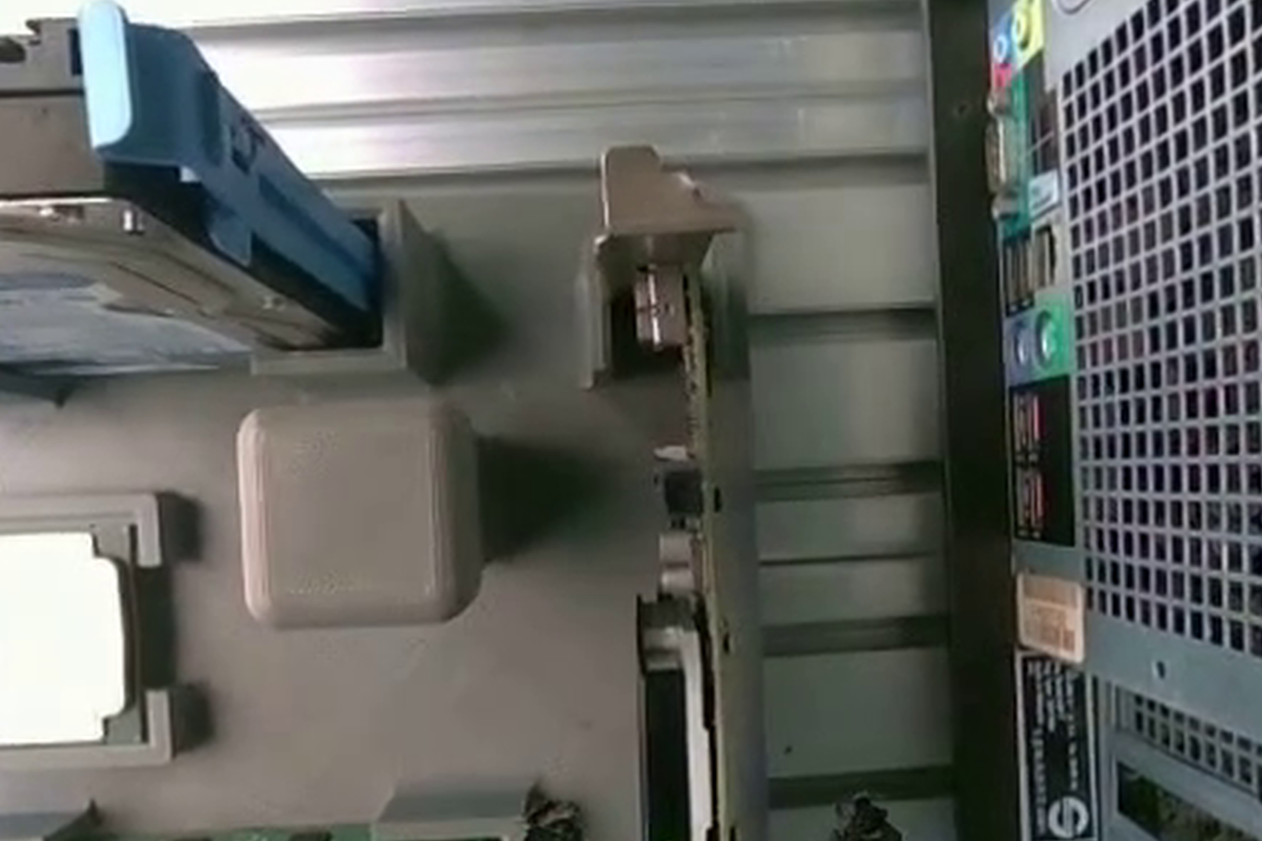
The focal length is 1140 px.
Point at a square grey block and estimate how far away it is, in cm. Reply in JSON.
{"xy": [361, 488], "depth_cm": 14.3}
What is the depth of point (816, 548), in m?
0.293
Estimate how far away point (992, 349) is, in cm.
27.4
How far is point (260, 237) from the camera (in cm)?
17.1
